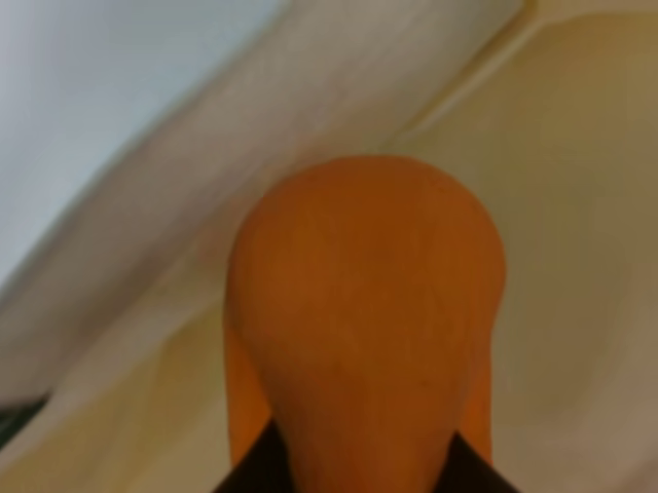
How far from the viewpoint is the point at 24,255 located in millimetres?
147

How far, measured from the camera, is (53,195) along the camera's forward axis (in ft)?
0.478
